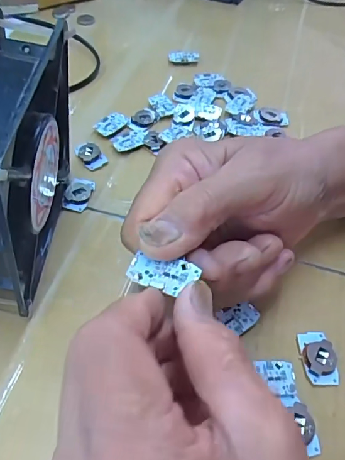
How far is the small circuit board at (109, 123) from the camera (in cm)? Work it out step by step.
Opposite edges: (99, 134), (124, 114)
Actual span: about 2.6 cm
Apparent span = sqrt((124 - 99)^2 + (134 - 114)^2) = 32 px
Focal length: about 410 px
Depth = focal length * actual span / apparent span = 410 * 2.6 / 32 = 33.3 cm
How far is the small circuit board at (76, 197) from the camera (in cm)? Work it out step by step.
Opposite edges: (85, 179), (70, 210)
Actual span: about 2.5 cm
Apparent span = sqrt((85 - 70)^2 + (210 - 179)^2) = 34 px
Depth = focal length * actual span / apparent span = 410 * 2.5 / 34 = 30.1 cm
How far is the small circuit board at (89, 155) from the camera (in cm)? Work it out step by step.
Opposite edges: (82, 144), (101, 168)
Actual span: about 2.4 cm
Apparent span = sqrt((101 - 82)^2 + (168 - 144)^2) = 31 px
Depth = focal length * actual span / apparent span = 410 * 2.4 / 31 = 31.7 cm
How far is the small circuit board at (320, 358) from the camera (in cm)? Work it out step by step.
Opposite edges: (312, 331), (325, 386)
Actual span: about 3.1 cm
Apparent span = sqrt((325 - 312)^2 + (386 - 331)^2) = 57 px
Depth = focal length * actual span / apparent span = 410 * 3.1 / 57 = 22.3 cm
